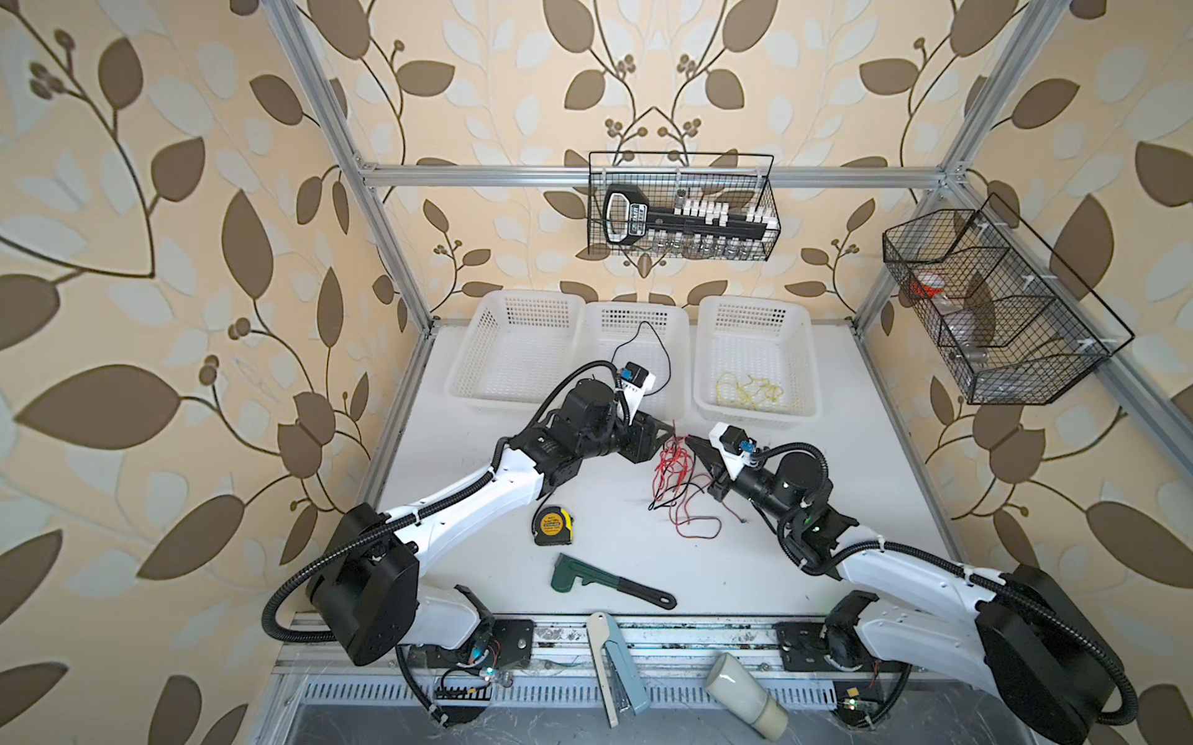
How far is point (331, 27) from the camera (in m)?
0.760
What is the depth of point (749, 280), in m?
1.156
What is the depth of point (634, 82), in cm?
81.3
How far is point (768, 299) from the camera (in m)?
1.192
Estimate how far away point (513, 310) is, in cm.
118.0
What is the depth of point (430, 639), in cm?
56.8
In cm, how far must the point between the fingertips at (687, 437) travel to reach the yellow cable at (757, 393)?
35.9
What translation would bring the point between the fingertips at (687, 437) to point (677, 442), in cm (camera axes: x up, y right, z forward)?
-0.8, -1.7, 0.2
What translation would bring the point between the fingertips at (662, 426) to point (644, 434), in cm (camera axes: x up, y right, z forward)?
0.1, -3.9, -10.4
